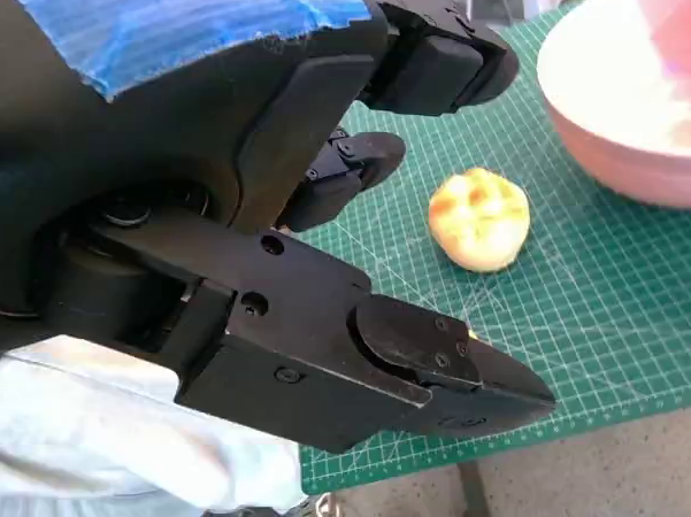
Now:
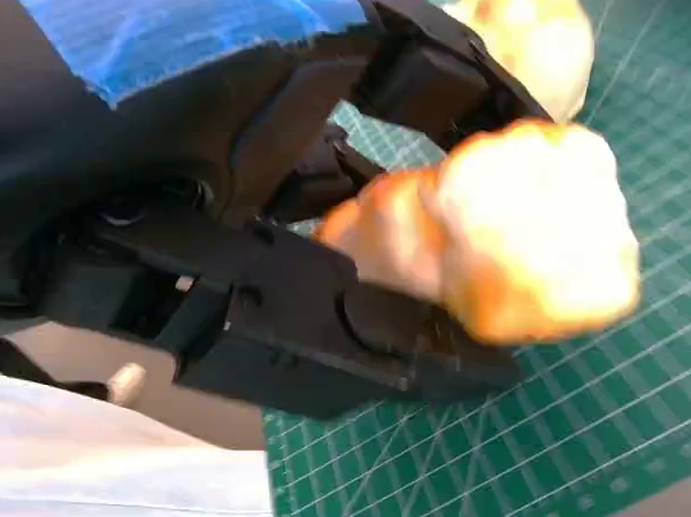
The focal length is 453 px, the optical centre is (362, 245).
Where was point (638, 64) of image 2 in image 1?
[549, 247]
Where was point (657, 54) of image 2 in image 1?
[559, 245]
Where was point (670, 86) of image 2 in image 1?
[557, 270]
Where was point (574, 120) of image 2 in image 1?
[506, 268]
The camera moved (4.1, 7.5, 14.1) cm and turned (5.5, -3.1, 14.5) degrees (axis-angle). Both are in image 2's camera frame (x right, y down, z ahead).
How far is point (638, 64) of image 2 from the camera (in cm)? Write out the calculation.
Same point in image 1: (549, 247)
Lens distortion: small
Corrected for the turn = (549, 247) rotated by (-5.5, 3.1, -14.5) degrees = (578, 239)
Disparity in y = 239 - 64 = 175 px
Pixels from centre = 239 - 245 = -6 px
Depth = (focal length · move down - pixels from centre · move ahead) / disparity = (453 · 7.5 - (-6) · 14.1) / 175 = (3397.5 - (-84.6)) / 175 = 3482.1 / 175 = 19.9 cm
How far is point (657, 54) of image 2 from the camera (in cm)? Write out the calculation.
Same point in image 1: (559, 245)
Lens distortion: small
Corrected for the turn = (559, 245) rotated by (-5.5, 3.1, -14.5) degrees = (588, 235)
Disparity in y = 235 - 54 = 181 px
Pixels from centre = 235 - 245 = -10 px
Depth = (focal length · move down - pixels from centre · move ahead) / disparity = (453 · 7.5 - (-10) · 14.1) / 181 = (3397.5 - (-141)) / 181 = 3538.5 / 181 = 19.5 cm
